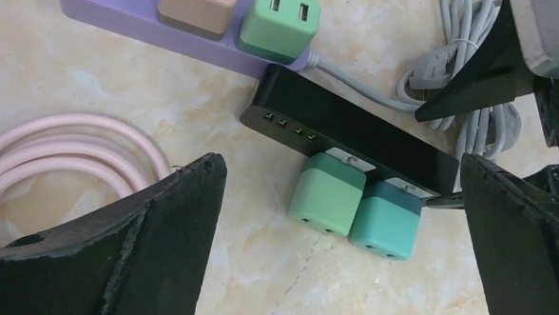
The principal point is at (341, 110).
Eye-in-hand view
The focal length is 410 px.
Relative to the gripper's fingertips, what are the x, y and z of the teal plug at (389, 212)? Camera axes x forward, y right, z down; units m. 0.138, 0.034, 0.052
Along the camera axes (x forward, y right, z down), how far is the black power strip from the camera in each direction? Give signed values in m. 0.255, -0.027, 0.002
